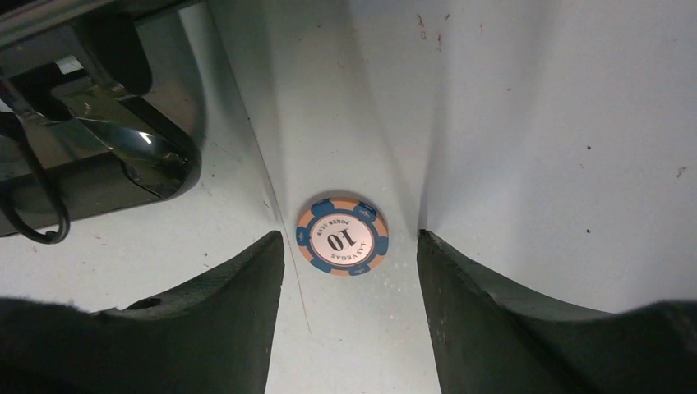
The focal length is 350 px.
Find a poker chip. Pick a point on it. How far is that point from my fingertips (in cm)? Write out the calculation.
Where the fingertips would meet: at (350, 239), depth ≈ 14.9 cm
Poker chip: at (342, 235), depth ≈ 15.3 cm
Ahead = object depth − fingertip depth = 15.3 − 14.9 = 0.4 cm
Right of the fingertips ≈ -0.3 cm
Down from the fingertips ≈ -0.1 cm
Straight-line distance = √(ahead² + right² + down²) = √(0.4² + (-0.3)² + (-0.1)²) = 0.5 cm
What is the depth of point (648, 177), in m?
0.127
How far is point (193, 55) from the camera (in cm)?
12.3
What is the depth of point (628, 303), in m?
0.156
